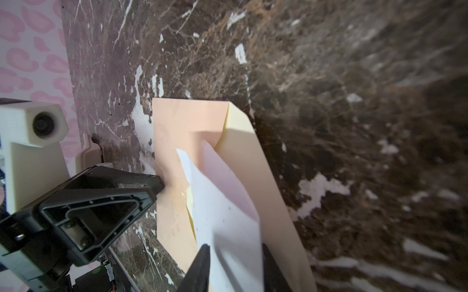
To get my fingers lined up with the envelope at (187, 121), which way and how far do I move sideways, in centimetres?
left: 3.5
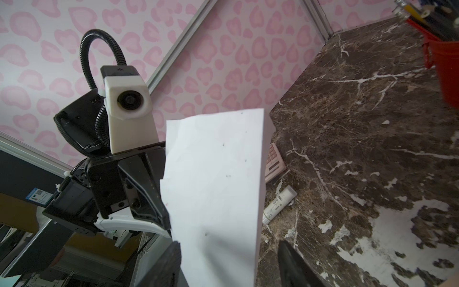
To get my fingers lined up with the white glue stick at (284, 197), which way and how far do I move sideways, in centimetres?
right: 12.5
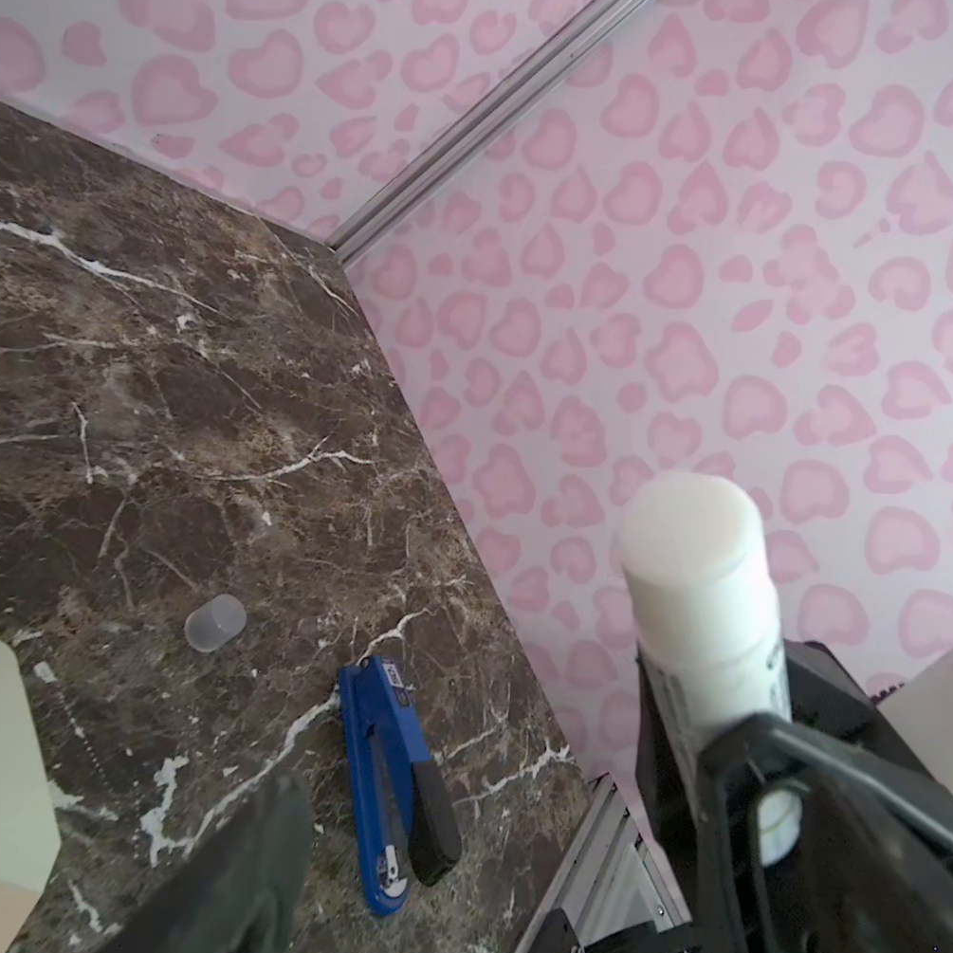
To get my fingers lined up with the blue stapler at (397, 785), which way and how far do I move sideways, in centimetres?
left: 10.1
